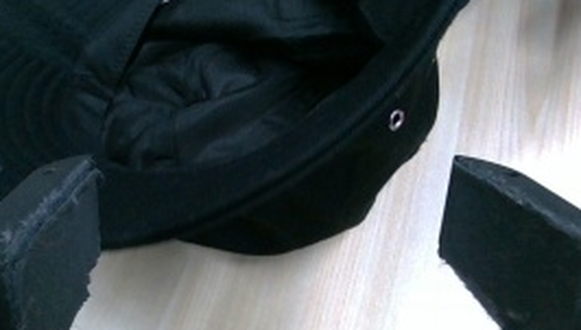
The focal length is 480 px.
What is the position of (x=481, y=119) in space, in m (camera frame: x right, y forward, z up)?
(0.111, 0.295, 0.027)

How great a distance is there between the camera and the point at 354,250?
0.831 feet

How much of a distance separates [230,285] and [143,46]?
15.4 cm

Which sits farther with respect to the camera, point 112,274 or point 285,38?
point 285,38

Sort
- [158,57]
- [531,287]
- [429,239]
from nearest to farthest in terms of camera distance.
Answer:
[531,287], [429,239], [158,57]

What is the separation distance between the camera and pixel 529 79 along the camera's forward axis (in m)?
0.310

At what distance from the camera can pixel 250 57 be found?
0.280 m

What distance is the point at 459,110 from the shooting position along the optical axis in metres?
0.298

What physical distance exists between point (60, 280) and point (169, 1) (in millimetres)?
240

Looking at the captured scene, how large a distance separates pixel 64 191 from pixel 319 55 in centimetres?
21.7

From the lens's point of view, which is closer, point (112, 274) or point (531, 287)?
point (531, 287)

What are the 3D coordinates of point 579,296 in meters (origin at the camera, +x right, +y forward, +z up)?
(0.041, 0.073, -0.019)

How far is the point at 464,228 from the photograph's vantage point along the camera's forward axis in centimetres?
9.6

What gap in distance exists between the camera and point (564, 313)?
0.248 feet

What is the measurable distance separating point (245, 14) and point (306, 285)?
154 millimetres

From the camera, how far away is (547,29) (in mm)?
331

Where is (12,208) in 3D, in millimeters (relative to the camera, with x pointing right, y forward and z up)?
(-44, 70, -7)

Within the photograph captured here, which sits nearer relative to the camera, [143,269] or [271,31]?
[143,269]

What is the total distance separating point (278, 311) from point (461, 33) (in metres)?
0.218

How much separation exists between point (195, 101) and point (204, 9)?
55 mm

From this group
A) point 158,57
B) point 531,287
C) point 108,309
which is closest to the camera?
point 531,287

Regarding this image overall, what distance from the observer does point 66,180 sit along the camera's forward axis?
0.080 meters

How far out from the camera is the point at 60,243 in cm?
7.4
